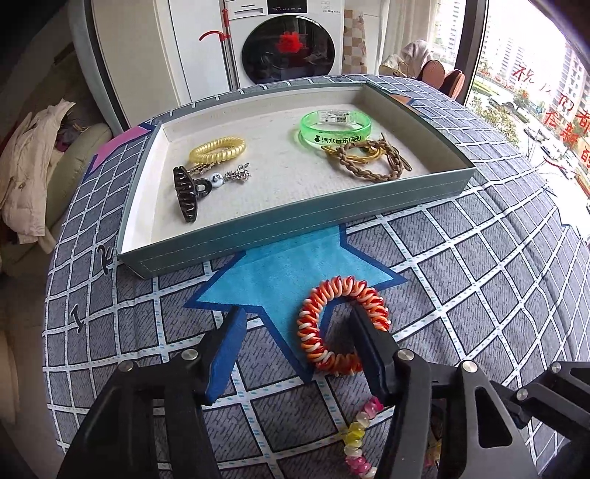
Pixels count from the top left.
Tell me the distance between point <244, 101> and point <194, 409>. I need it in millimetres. Straight line: 304 mm.
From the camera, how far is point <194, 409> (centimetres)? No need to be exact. 5 cm.
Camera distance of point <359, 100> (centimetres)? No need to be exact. Close to 27 cm.
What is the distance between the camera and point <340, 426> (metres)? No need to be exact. I'd say 0.09 m.
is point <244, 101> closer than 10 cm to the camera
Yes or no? no
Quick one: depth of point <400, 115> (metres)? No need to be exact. 0.22 m.
